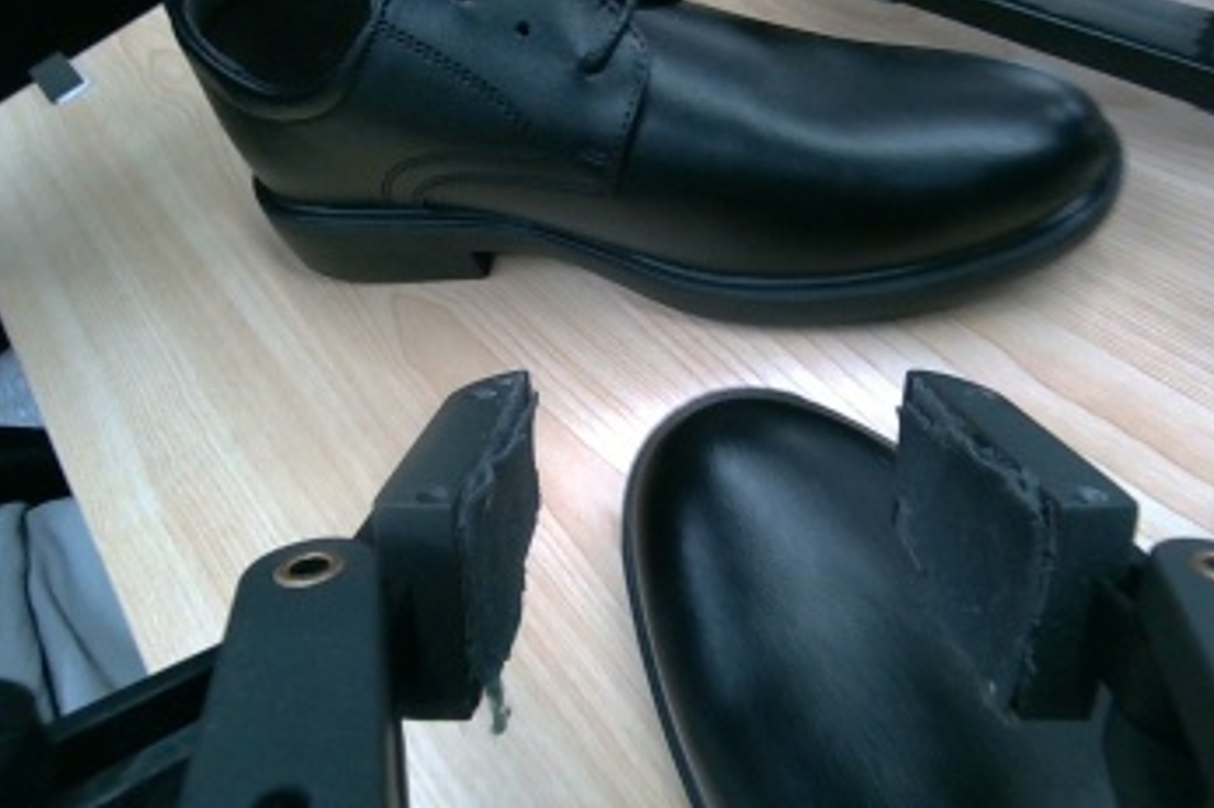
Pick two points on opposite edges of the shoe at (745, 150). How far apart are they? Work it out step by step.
True span ≈ 26.0 cm
Opposite edges: (208, 94), (1113, 189)
Span in pixels = √((1113 - 208)² + (189 - 94)²) = 910 px
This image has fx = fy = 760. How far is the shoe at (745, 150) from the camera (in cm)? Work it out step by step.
Distance = focal length · true span / span in pixels = 760 · 26.0 / 910 = 21.7 cm
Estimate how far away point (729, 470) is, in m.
0.166
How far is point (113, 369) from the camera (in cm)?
29.0
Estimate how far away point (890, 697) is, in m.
0.125
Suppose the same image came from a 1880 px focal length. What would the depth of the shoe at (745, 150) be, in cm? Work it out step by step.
Distance = focal length · true span / span in pixels = 1880 · 26.0 / 910 = 53.7 cm
